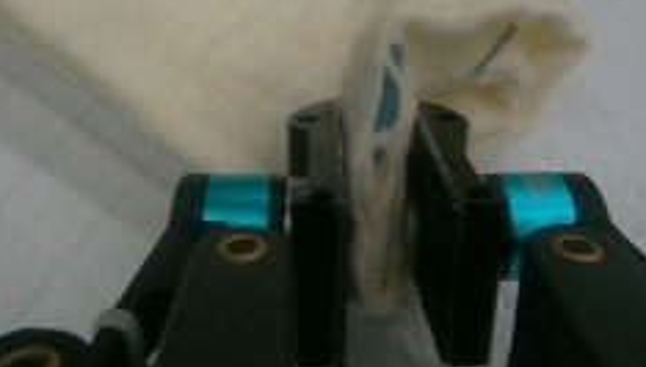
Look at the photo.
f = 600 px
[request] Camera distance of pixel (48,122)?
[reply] 12.4 centimetres
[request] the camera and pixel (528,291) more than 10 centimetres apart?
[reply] nope
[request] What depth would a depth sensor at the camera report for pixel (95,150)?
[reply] 12.0 centimetres
